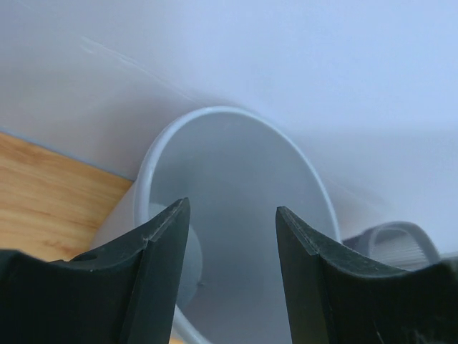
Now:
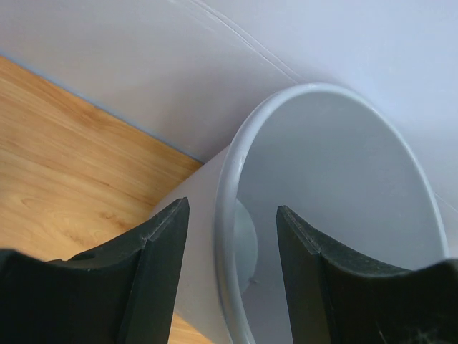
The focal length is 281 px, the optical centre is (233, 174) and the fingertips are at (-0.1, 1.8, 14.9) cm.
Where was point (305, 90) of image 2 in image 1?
[203, 112]
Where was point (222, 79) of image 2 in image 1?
[143, 109]
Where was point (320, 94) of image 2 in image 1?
[217, 114]
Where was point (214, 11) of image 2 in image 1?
[126, 57]
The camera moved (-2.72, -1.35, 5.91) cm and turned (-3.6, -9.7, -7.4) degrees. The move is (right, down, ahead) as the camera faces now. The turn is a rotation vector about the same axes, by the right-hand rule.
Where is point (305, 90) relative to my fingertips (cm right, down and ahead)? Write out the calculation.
In image 1: (203, 112)
Lens distortion: small
Corrected for the turn = (203, 112) rotated by (3.6, 9.7, 7.4) degrees = (260, 93)
Disparity in x = 260 − 305 = -45 px
Pixels from centre = 260 − 233 = 27 px
Depth = (focal length × move right − pixels from centre × move ahead) ÷ disparity = (281 × (-2.72) − 27 × 5.91) ÷ (-45) = (-764.32 − 159.57) ÷ (-45) = -923.89 ÷ (-45) = 20.5 cm
Right of the camera = (x − centre x) × depth ÷ focal length = (305 − 233) × 20.5 ÷ 281 = 5.3 cm
Down from the camera = (y − centre y) × depth ÷ focal length = (90 − 174) × 20.5 ÷ 281 = -6.1 cm
Offset = (right, down, depth) − fingertips = (5.3, -6.1, 20.5) − (-0.1, 1.8, 14.9) = (5.4, -7.9, 5.6) cm
Between the fingers? no
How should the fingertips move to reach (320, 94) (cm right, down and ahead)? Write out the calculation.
In image 1: (217, 114)
Lens distortion: small
Corrected for the turn = (217, 114) rotated by (3.6, 9.7, 7.4) degrees = (274, 96)
Disparity in x = 274 − 320 = -46 px
Pixels from centre = 274 − 233 = 41 px
Depth = (focal length × move right − pixels from centre × move ahead) ÷ disparity = (281 × (-2.72) − 41 × 5.91) ÷ (-46) = (-764.32 − 242.31) ÷ (-46) = -1006.63 ÷ (-46) = 21.9 cm
Right of the camera = (x − centre x) × depth ÷ focal length = (320 − 233) × 21.9 ÷ 281 = 6.8 cm
Down from the camera = (y − centre y) × depth ÷ focal length = (94 − 174) × 21.9 ÷ 281 = -6.2 cm
Offset = (right, down, depth) − fingertips = (6.8, -6.2, 21.9) − (-0.1, 1.8, 14.9) = (6.9, -8.0, 7.0) cm
Between the fingers? no
